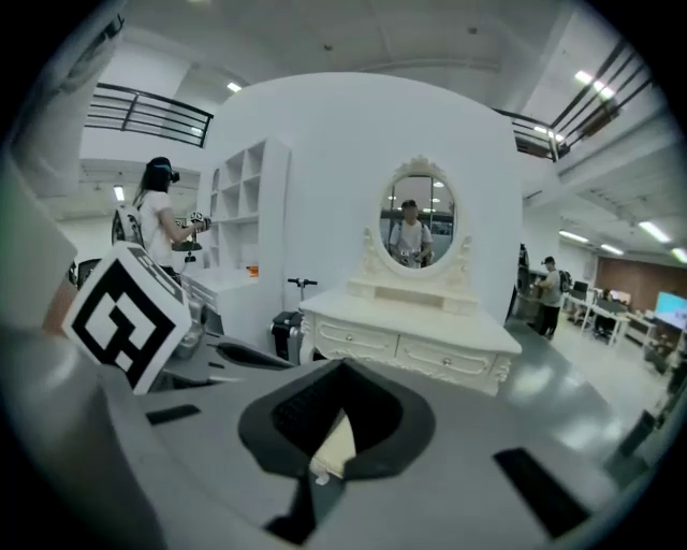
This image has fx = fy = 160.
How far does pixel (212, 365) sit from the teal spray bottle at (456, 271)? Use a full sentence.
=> I can't spot any teal spray bottle.
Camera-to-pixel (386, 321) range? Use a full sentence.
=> The depth of pixel (386, 321) is 64.1 centimetres.
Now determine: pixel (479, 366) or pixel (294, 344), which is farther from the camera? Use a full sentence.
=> When pixel (479, 366) and pixel (294, 344) are compared by camera distance, the farther is pixel (294, 344).
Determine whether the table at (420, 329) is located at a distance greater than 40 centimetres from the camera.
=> Yes.
